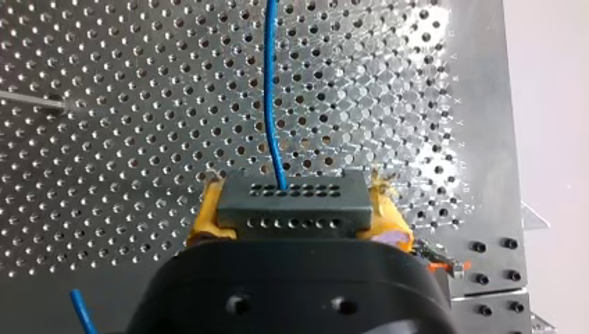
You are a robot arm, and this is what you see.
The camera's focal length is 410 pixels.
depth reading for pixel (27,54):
38.3 centimeters
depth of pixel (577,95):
39.0 centimeters
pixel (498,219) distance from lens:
38.8 centimeters
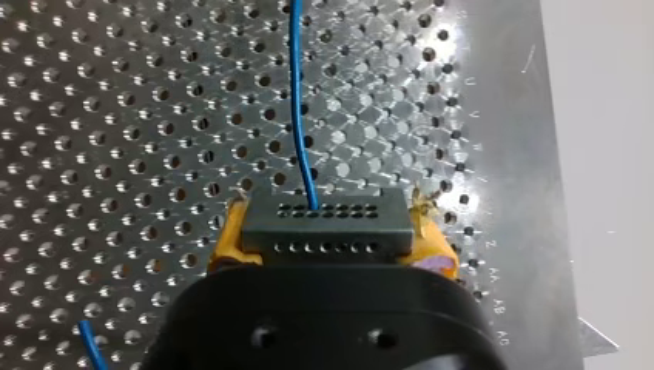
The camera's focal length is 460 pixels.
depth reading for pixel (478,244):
28.7 centimeters
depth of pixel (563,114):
29.5 centimeters
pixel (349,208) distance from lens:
12.2 centimeters
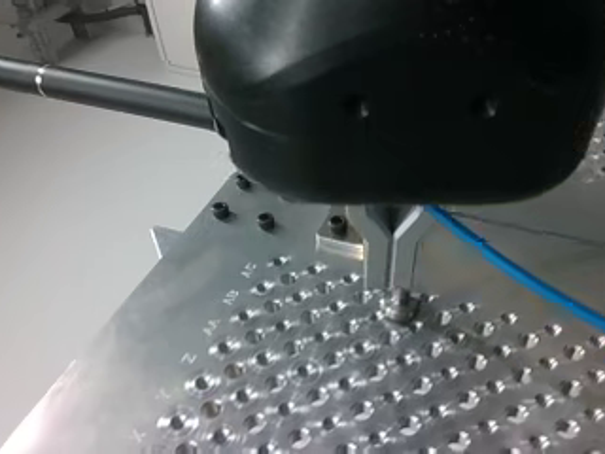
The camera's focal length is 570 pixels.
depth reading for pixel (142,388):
25.8 centimeters
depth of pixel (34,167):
161.4 centimeters
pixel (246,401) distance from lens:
24.8 centimeters
